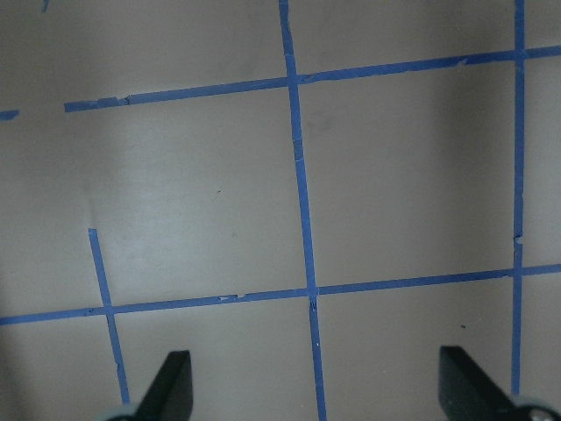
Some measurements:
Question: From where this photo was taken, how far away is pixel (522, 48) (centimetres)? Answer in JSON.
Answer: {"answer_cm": 42.1}

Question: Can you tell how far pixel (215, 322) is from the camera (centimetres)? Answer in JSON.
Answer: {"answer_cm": 49.3}

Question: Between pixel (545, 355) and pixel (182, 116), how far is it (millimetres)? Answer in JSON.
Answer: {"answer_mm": 514}

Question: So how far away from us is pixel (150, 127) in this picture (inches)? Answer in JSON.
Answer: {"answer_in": 17.6}

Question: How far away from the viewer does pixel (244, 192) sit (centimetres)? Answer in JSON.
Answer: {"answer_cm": 46.0}

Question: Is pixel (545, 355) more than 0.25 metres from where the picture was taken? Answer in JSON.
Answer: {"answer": true}

